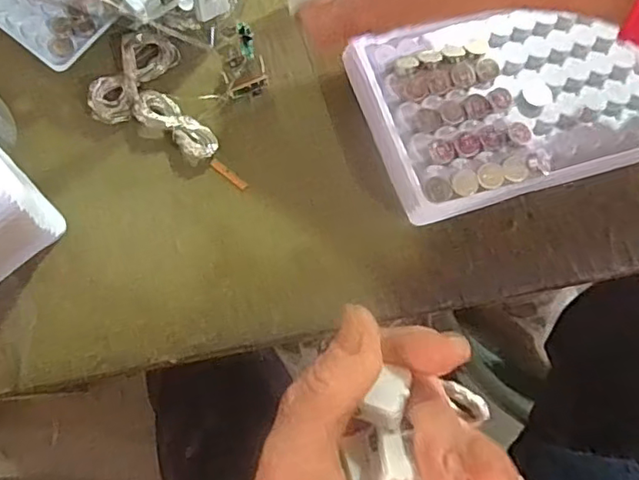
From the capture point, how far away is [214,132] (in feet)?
0.902

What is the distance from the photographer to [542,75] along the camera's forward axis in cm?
27.7

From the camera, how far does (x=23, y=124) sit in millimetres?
266

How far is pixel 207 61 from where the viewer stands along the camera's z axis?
0.285 metres

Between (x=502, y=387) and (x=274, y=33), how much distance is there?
65.0 centimetres

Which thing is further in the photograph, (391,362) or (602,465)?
(602,465)

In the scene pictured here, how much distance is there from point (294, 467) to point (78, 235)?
0.141 metres

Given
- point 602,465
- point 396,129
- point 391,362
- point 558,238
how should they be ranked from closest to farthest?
point 391,362 → point 396,129 → point 558,238 → point 602,465

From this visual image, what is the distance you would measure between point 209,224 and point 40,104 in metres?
0.110

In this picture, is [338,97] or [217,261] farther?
[338,97]

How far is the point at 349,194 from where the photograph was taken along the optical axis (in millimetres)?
276

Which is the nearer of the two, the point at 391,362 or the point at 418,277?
the point at 391,362

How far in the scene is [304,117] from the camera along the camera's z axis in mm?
285

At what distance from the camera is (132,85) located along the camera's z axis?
0.895ft

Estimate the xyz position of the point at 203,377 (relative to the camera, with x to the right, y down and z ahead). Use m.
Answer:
(-0.095, 0.108, 0.462)

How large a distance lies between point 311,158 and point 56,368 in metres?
0.151

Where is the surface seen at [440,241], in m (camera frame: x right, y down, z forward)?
(0.053, -0.001, 0.275)

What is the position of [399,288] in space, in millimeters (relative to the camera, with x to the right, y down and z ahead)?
(34, 20, 268)

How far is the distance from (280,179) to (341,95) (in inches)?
2.15

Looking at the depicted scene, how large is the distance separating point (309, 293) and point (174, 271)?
0.063m

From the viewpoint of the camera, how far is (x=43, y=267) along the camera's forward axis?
9.94 inches

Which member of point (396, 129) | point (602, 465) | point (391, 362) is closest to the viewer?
point (391, 362)

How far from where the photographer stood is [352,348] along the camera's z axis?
0.660ft
